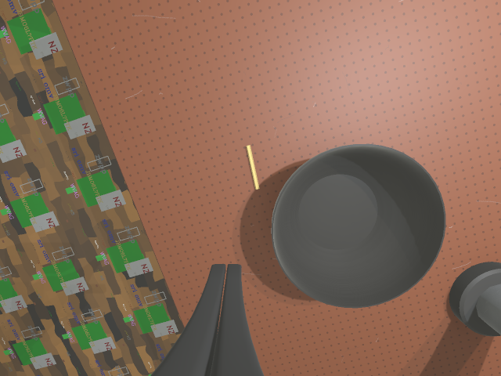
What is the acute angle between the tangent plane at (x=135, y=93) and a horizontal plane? 0°
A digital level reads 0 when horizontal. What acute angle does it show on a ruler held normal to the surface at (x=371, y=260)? 41°
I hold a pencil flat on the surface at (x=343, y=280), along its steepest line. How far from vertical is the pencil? 30°
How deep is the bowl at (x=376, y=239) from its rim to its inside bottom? 6.2 cm
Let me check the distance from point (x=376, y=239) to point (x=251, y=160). 17.4 cm
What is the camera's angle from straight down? 11°
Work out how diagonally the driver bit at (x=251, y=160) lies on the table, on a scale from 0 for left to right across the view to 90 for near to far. 78°
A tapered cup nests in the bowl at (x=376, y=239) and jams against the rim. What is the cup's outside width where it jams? 16.1 cm
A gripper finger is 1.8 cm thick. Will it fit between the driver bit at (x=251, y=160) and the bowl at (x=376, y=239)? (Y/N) Y
